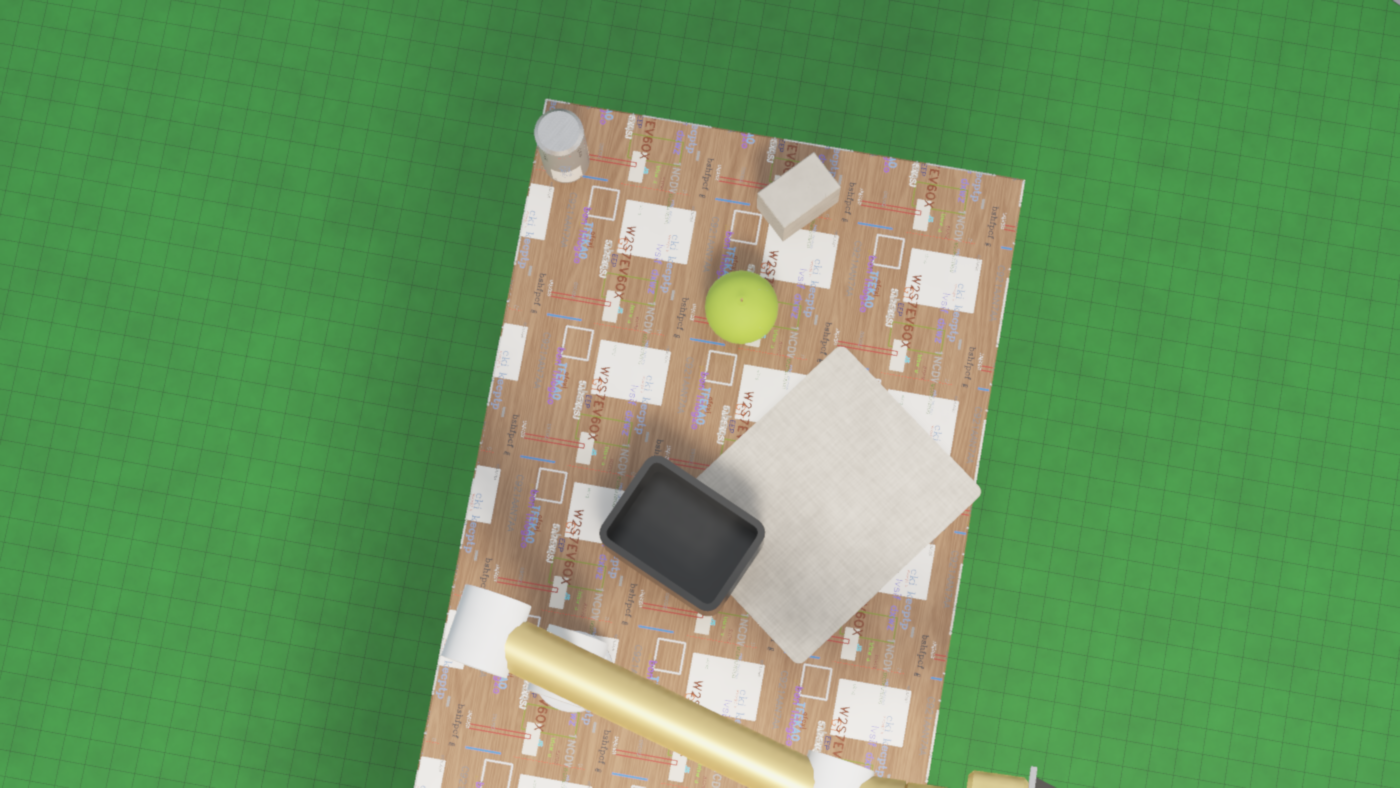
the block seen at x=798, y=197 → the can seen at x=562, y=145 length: 27cm.
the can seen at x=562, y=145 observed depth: 285cm.
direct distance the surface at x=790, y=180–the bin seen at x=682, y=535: 41cm.
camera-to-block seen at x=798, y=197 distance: 290cm.
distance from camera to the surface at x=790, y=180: 290cm.
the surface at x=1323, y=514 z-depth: 364cm.
